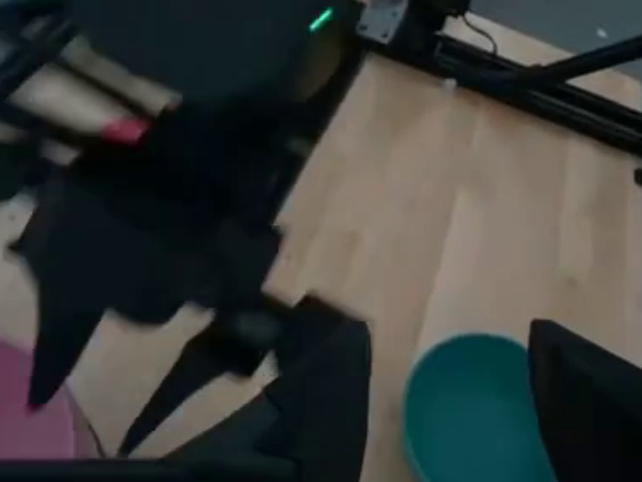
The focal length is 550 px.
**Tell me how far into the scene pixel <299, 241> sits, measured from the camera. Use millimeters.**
About 565 millimeters

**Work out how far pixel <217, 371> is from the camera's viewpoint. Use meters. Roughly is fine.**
About 0.23 meters

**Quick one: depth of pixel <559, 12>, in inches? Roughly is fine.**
About 95 inches

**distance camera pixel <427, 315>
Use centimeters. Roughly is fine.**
About 54 centimeters

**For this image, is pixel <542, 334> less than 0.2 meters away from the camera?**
Yes

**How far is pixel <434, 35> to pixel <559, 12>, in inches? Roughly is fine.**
About 81 inches

